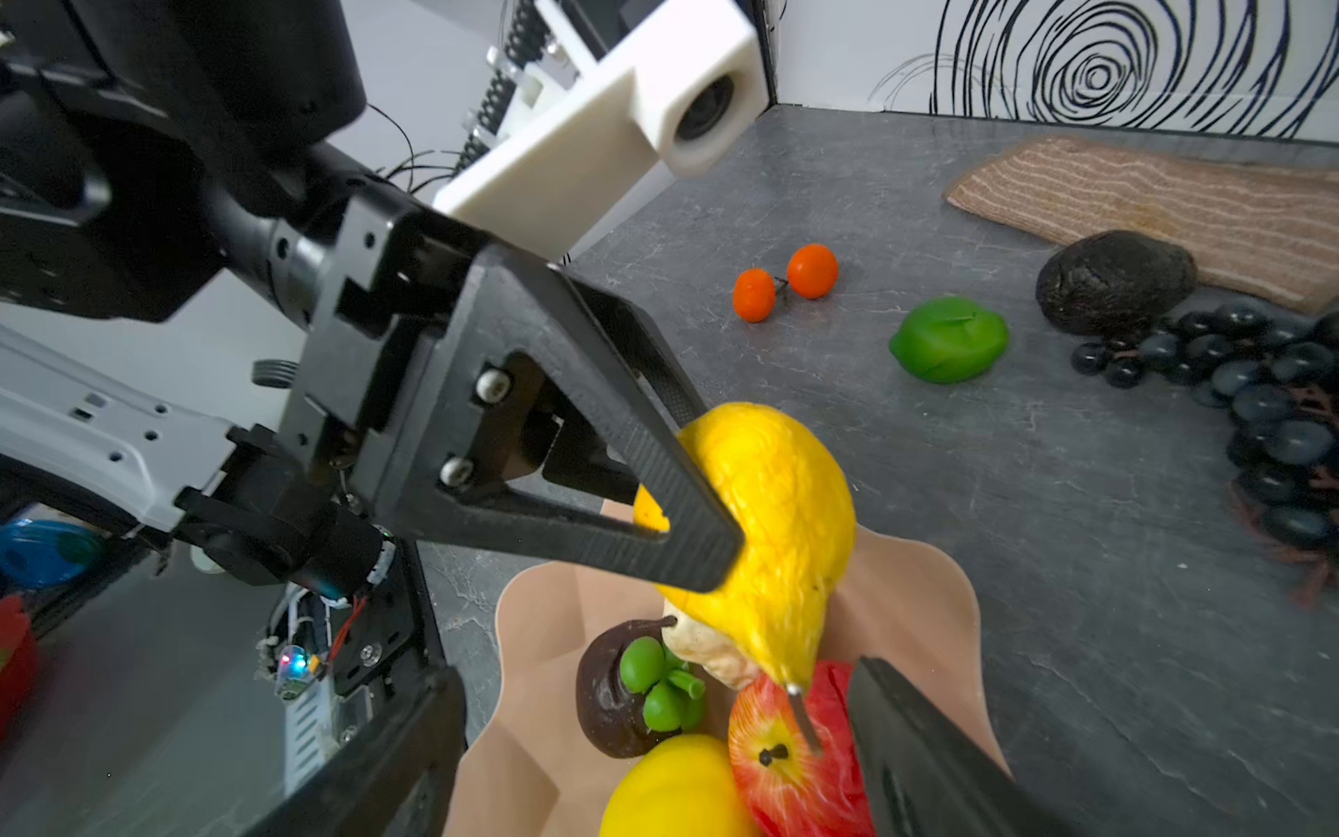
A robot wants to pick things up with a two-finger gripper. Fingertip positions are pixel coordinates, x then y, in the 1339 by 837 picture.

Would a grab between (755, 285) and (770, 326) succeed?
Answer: Yes

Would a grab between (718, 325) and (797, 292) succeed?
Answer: No

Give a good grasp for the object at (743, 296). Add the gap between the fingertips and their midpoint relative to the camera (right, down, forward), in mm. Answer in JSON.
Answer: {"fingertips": [[727, 301], [793, 312]], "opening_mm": 70, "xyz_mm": [97, -94, 437]}

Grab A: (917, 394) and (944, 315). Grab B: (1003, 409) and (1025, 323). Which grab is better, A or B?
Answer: A

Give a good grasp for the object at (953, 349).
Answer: [[880, 347], [1016, 359]]

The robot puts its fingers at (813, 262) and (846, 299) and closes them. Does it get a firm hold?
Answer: Yes

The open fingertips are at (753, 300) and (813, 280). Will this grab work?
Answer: No

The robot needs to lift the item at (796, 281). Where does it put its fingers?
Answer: [[782, 294], [844, 273]]

